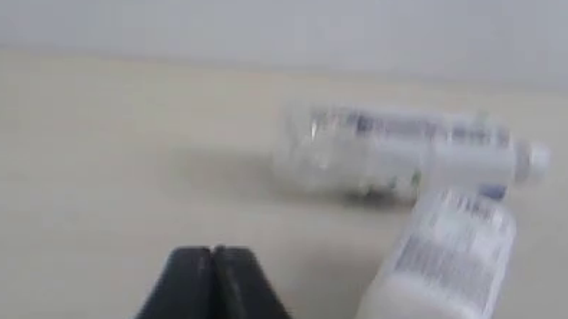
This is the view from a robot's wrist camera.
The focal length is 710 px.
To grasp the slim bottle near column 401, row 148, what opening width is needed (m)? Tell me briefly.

Something like 0.065 m.

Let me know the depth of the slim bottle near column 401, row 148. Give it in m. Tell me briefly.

I'd estimate 0.504 m.

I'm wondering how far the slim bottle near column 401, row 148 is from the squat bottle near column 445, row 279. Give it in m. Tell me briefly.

Roughly 0.154 m in a straight line.

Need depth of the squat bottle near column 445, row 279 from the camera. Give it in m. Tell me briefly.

Maybe 0.363 m.

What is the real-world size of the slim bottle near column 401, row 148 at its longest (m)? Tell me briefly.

0.212 m or so.

